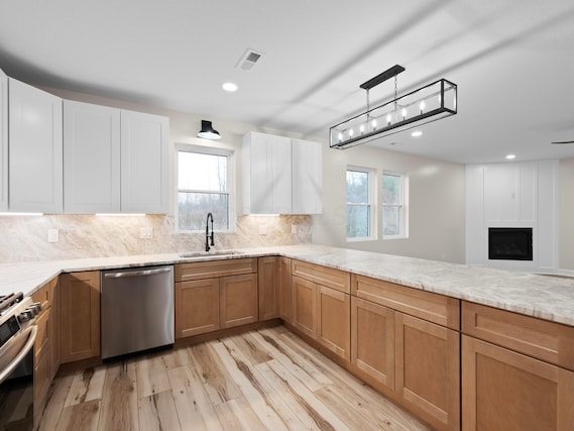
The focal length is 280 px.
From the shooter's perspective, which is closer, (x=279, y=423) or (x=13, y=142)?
(x=279, y=423)

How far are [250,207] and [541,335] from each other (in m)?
2.85

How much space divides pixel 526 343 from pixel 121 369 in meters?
2.84

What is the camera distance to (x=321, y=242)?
4.44 metres

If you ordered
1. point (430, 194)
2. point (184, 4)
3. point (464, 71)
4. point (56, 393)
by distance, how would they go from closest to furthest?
point (184, 4), point (56, 393), point (464, 71), point (430, 194)

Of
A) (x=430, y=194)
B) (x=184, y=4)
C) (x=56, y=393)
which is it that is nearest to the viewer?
(x=184, y=4)

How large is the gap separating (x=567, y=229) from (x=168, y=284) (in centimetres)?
799

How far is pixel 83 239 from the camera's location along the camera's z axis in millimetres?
2813

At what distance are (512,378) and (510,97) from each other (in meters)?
2.95

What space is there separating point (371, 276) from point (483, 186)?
632cm

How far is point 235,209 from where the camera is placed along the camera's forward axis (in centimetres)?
370

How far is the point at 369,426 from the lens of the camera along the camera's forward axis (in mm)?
1737

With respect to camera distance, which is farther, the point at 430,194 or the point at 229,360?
the point at 430,194

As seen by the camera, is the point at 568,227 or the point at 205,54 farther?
the point at 568,227

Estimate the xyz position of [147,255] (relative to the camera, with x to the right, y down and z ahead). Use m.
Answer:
(-1.55, 0.45, 3.05)

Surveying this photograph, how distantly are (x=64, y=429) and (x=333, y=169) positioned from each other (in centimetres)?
418

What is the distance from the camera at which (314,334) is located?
2.67 meters

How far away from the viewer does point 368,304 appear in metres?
2.07

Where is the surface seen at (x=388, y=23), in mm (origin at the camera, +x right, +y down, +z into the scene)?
(666, -1258, 1835)

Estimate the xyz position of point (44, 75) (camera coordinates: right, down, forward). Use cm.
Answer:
(-216, -125, 244)

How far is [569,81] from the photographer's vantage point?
2.64 meters

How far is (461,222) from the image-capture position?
21.8ft

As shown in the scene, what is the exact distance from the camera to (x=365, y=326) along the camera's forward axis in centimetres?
210
